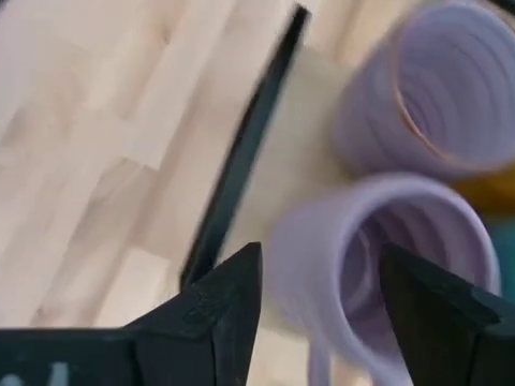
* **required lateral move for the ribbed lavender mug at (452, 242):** Right.
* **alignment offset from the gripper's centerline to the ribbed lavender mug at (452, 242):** Right: 71 mm; down: 30 mm.
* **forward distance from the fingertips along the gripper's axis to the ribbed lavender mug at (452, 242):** 61 mm.
